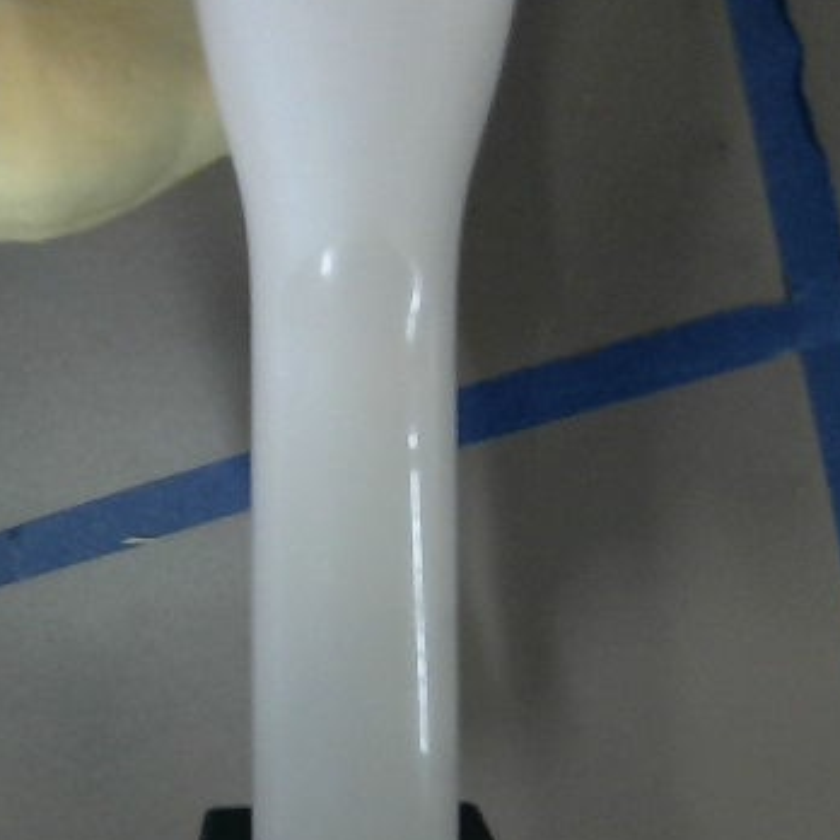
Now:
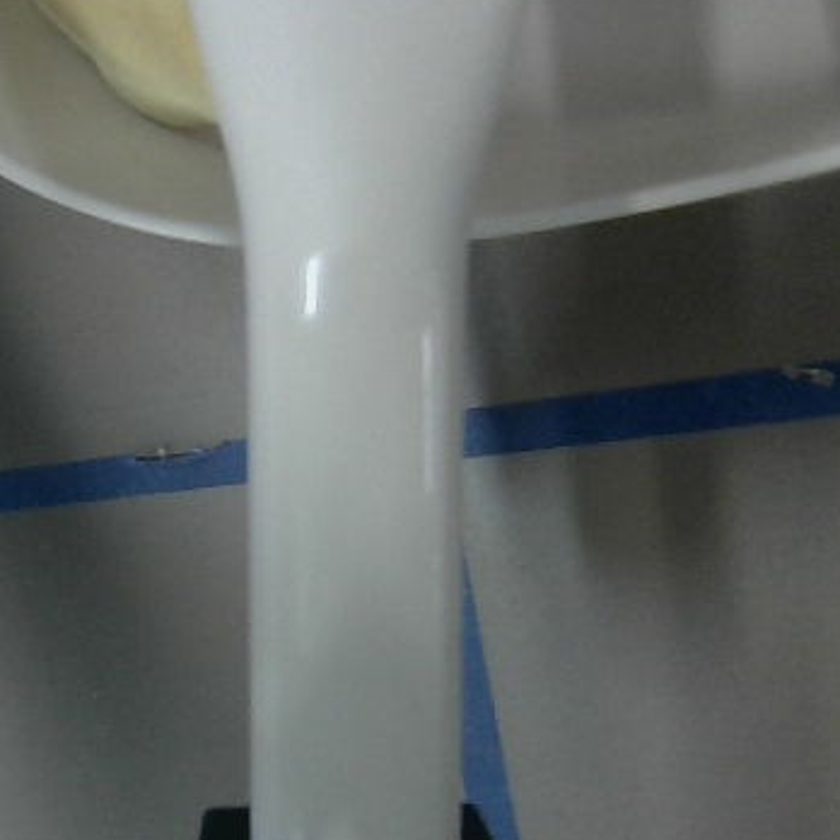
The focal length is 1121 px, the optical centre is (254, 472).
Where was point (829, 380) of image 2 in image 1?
out of view
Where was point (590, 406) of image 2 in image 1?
out of view
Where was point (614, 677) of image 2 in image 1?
out of view
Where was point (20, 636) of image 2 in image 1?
out of view
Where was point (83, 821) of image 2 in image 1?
out of view
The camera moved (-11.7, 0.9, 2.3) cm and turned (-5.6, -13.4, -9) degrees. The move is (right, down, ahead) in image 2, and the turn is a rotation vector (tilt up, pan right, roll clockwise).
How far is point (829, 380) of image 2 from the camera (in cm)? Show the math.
Match in image 1: out of view, so can't triangulate
Depth ≈ 19.2 cm
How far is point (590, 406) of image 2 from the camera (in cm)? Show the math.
Match in image 1: out of view, so can't triangulate
Depth ≈ 20.8 cm
